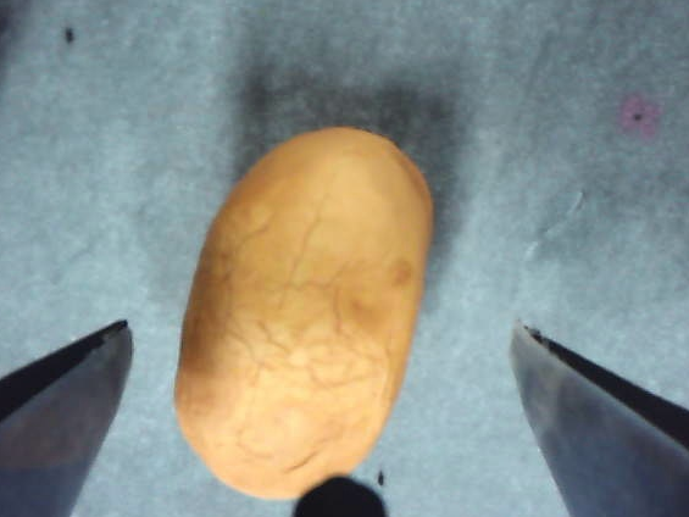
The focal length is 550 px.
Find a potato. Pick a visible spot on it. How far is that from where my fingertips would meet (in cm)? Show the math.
Where the fingertips would meet: pixel (332, 336), depth ≈ 13.4 cm
Potato: pixel (307, 289), depth ≈ 11.3 cm
Ahead = object depth - fingertip depth = 11.3 - 13.4 = -2.1 cm
Right of the fingertips ≈ -0.5 cm
Down from the fingertips ≈ -1.4 cm
Distance = √(ahead² + right² + down²) = √((-2.1)² + (-0.5)² + (-1.4)²) = 2.6 cm
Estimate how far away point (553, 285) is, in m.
0.165
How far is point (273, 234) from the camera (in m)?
0.116
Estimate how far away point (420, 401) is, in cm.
17.7
